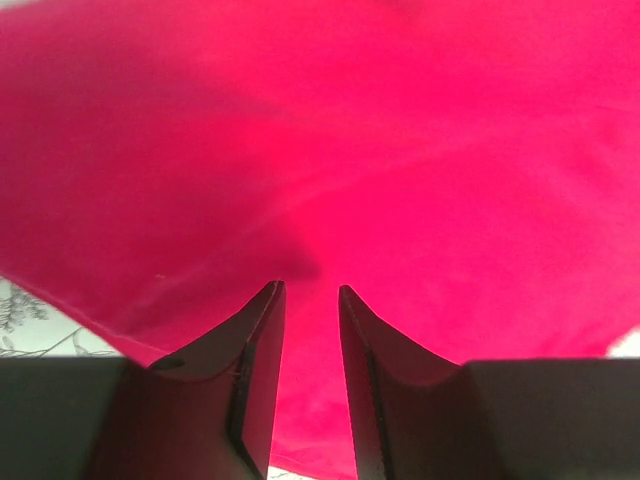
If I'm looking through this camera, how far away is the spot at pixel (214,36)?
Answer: 11.2 cm.
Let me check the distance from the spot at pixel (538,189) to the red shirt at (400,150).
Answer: 8.0 cm.
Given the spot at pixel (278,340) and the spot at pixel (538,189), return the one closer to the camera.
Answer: The spot at pixel (278,340).
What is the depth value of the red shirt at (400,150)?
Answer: 15.0 cm.
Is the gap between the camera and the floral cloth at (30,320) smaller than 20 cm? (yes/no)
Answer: Yes.
